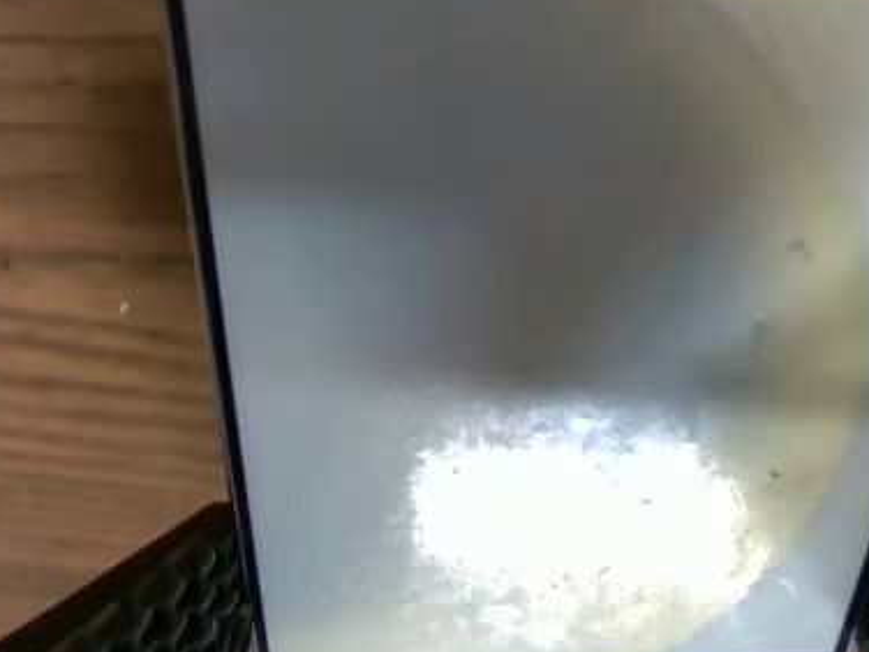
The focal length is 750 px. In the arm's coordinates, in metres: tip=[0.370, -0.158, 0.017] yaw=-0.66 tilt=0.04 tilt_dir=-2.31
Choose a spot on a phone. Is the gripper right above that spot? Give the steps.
Phone: at (606, 105)
Where the gripper would land: (521, 546)
Error right in the picture ≈ 0.007 m
Error up in the picture ≈ 0.058 m
Picture right, in the arm's axes = (cos(yaw), sin(yaw)) = (cos(-0.66), sin(-0.66)) = (0.790, -0.613)
Picture up, in the arm's axes = (-sin(yaw), cos(yaw)) = (0.613, 0.790)
Move = error right · picture right + error up · picture up = 0.007 · (0.790, -0.613) + 0.058 · (0.613, 0.790) = (0.041, 0.042) m
New position = tip + move = (0.370, -0.158) + (0.041, 0.042) = (0.411, -0.116) m
Length of the move = √(0.041² + 0.042²) = 0.059 m
Lined up (within 0.02 m)? 0.059 ≥ 0.02, so no
